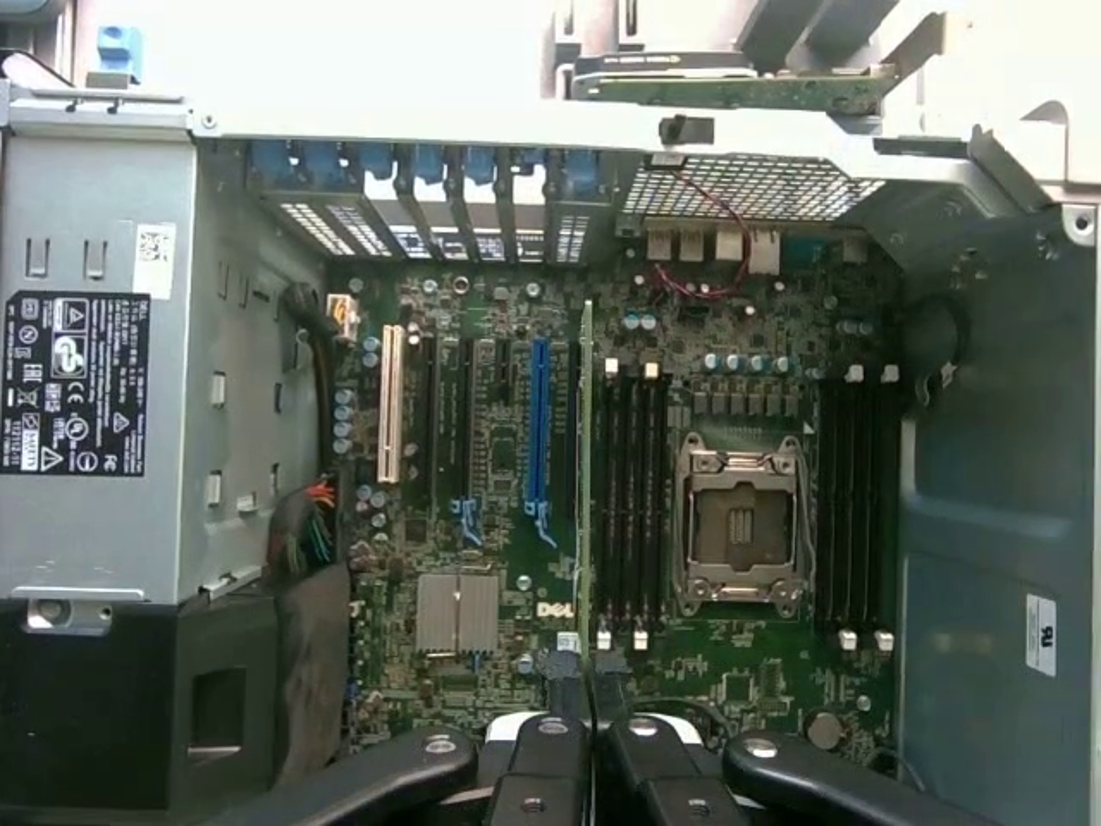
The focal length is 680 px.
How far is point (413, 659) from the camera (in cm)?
37.8
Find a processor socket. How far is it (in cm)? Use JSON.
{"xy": [735, 525], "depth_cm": 38.0}
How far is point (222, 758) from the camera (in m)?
0.243
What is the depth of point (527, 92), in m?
0.405
